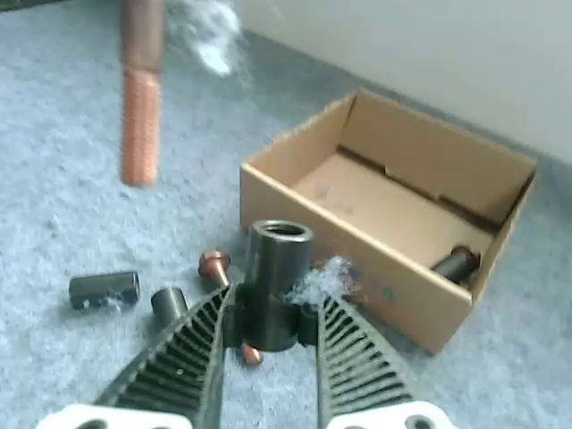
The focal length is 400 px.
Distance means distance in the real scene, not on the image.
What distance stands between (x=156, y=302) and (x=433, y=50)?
379 mm

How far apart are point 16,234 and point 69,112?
0.158 metres

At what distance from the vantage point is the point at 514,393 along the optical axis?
0.218m

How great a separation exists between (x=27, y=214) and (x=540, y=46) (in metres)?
0.445

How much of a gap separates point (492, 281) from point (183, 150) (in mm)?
262

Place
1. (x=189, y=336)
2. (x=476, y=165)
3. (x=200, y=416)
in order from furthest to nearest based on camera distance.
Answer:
(x=476, y=165)
(x=189, y=336)
(x=200, y=416)

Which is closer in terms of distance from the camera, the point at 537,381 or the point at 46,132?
the point at 537,381

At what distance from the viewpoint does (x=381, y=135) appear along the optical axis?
339 millimetres

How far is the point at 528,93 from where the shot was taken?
1.293 ft

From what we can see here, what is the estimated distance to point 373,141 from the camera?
0.344m

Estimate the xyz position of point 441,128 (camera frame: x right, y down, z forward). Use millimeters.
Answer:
(113, -67, 312)

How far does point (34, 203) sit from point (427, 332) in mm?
272

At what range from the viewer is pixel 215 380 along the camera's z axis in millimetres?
89

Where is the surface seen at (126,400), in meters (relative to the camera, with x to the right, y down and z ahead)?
(-0.032, 0.035, 0.077)

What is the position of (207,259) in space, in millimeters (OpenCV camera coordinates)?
(-53, 27, 244)

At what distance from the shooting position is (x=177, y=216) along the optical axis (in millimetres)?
288

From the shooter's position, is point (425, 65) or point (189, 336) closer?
point (189, 336)

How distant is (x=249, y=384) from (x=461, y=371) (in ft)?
0.384

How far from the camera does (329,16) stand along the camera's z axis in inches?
19.19

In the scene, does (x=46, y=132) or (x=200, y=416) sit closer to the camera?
(x=200, y=416)

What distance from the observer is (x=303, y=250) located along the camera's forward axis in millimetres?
110

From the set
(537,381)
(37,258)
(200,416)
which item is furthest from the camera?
(37,258)

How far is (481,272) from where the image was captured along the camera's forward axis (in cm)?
24.9
